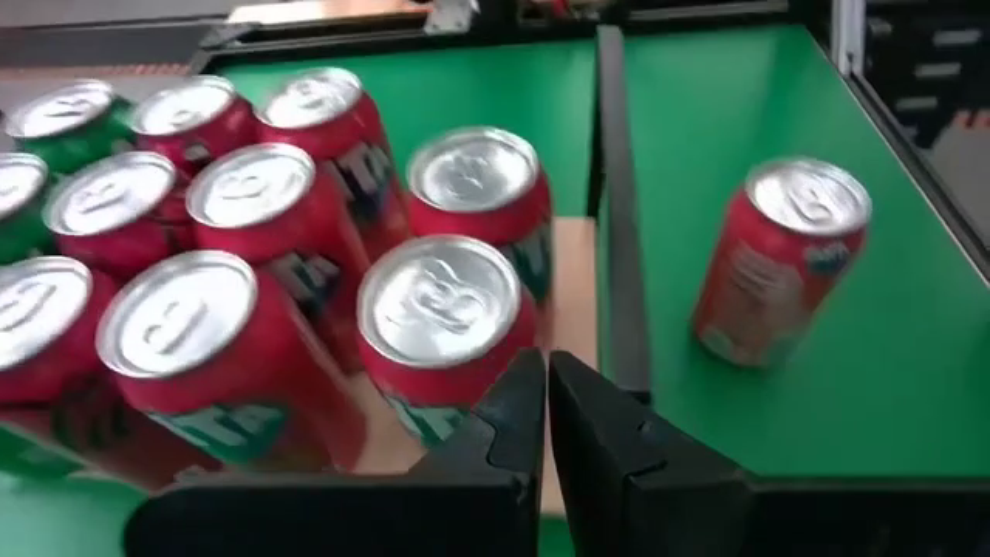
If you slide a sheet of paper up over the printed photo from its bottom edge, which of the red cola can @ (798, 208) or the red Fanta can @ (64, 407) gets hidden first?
the red Fanta can
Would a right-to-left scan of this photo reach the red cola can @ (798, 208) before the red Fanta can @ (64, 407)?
yes
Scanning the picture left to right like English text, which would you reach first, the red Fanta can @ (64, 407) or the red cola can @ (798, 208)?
the red Fanta can
